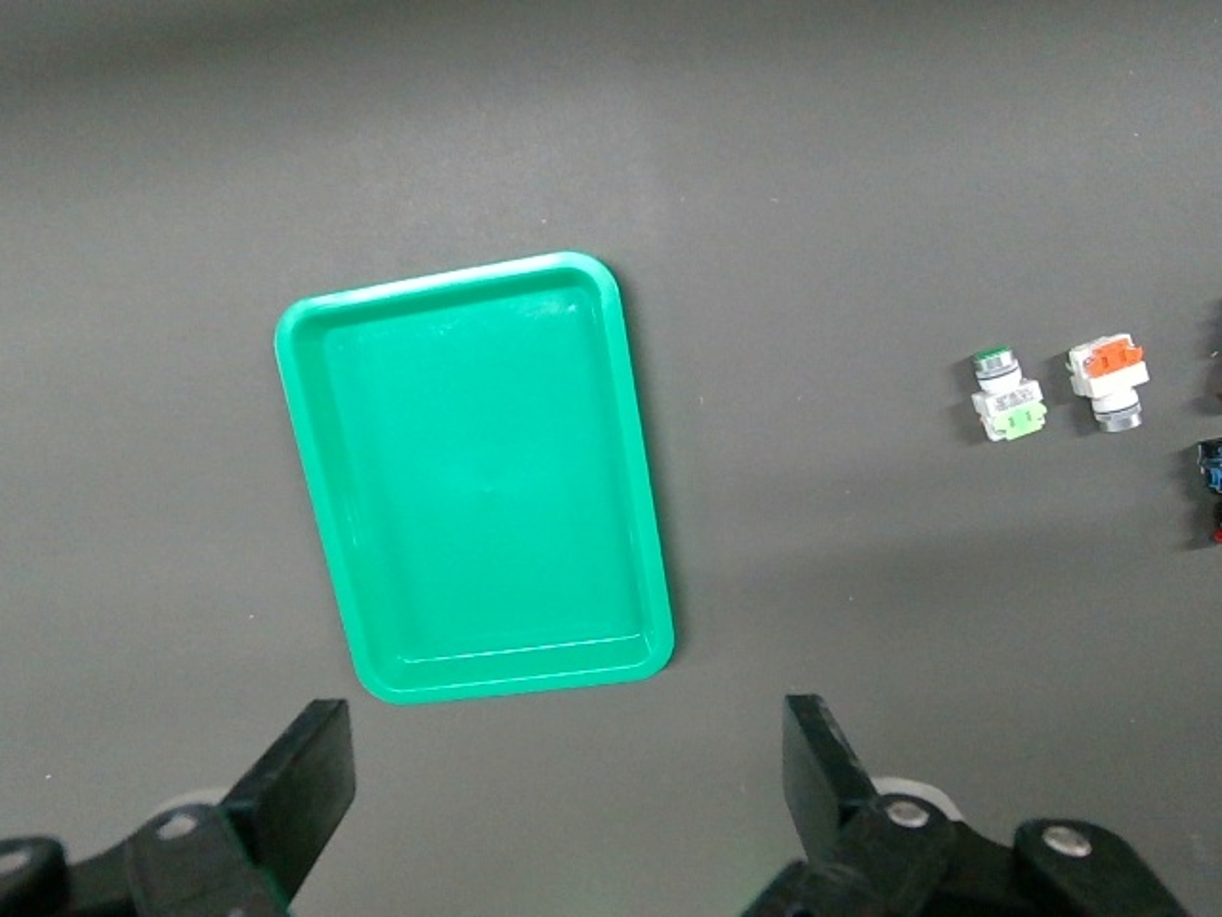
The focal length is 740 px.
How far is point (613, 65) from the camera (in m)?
0.517
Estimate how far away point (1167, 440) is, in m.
0.534
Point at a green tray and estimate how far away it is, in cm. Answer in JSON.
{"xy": [464, 415], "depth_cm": 57.7}
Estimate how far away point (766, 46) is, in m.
0.505
